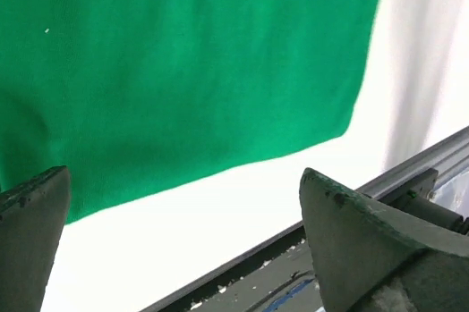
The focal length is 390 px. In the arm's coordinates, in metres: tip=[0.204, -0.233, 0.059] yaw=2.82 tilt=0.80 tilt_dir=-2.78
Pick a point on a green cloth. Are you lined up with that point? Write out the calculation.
Green cloth: at (157, 29)
Spot straight below the gripper: (115, 127)
Offset right in the picture ≈ 0.022 m
Offset up in the picture ≈ 0.043 m
Picture right, in the arm's axes = (cos(yaw), sin(yaw)) = (cos(2.82), sin(2.82)) = (-0.949, 0.316)
Picture up, in the arm's axes = (-sin(yaw), cos(yaw)) = (-0.316, -0.949)
Move = offset right × picture right + offset up × picture up = 0.022 × (-0.949, 0.316) + 0.043 × (-0.316, -0.949) = (-0.034, -0.034) m
Goal = tip + move = (0.204, -0.233) + (-0.034, -0.034) = (0.170, -0.267) m
Length of the move = √((-0.034)² + (-0.034)²) = 0.048 m
Lined up (within 0.02 m)? 0.048 ≥ 0.02, so no
